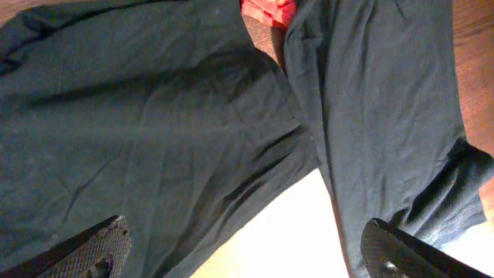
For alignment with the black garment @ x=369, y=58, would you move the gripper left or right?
right
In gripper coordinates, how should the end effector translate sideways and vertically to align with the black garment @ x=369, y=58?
5.8 in right, 1.4 in up
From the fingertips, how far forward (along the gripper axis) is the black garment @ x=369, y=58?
9.4 in
